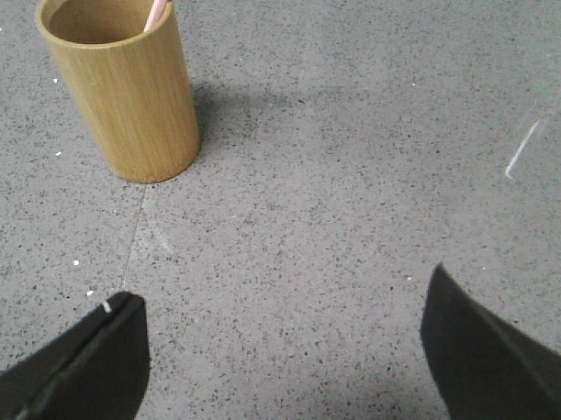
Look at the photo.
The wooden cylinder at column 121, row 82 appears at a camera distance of 27 centimetres.
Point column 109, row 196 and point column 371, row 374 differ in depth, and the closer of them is point column 371, row 374.
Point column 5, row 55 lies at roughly 45 centimetres from the camera.
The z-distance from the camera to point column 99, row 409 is 9 centimetres.
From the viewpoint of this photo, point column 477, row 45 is 45 centimetres away.
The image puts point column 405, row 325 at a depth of 30 centimetres.
